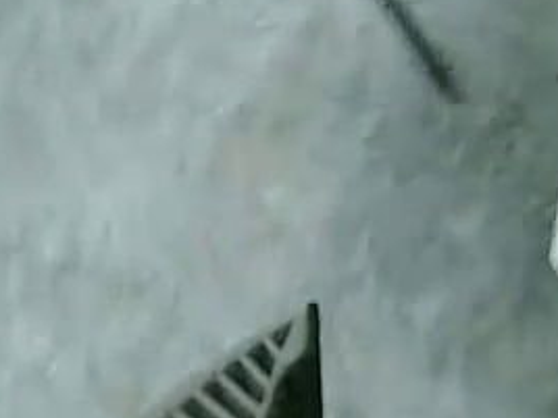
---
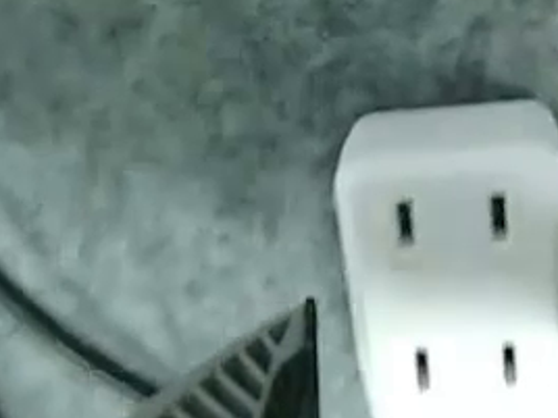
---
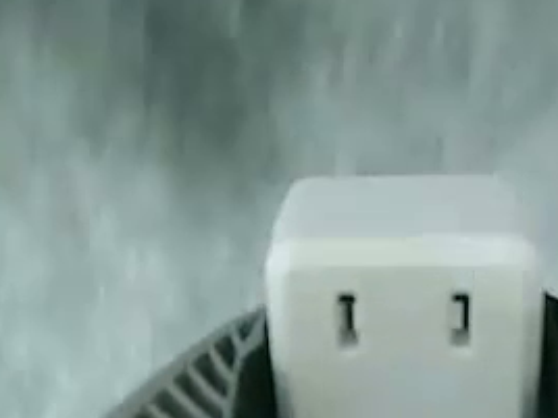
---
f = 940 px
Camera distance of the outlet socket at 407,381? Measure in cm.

10.7 centimetres

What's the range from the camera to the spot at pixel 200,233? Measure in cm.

20.6 centimetres

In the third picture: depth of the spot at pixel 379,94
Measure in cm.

18.8 centimetres

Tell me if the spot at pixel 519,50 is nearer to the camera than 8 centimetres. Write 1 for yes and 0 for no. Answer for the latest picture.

0

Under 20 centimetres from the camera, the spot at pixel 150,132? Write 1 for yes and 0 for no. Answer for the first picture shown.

0

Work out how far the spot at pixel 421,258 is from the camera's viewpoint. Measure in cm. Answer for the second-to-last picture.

11.9 centimetres

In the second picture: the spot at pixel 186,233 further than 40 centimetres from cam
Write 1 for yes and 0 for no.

0

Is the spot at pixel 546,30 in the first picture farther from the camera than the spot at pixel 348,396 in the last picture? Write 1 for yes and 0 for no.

1

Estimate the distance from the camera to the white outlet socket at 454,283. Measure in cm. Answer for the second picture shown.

12.0 centimetres

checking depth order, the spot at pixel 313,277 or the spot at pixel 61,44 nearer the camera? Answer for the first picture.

The spot at pixel 313,277

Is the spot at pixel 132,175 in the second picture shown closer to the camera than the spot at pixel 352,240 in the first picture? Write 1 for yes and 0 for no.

1

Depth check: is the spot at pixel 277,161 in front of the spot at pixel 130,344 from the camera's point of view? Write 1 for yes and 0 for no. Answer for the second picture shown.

1

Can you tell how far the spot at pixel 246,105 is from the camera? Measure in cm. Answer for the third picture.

19.3 centimetres

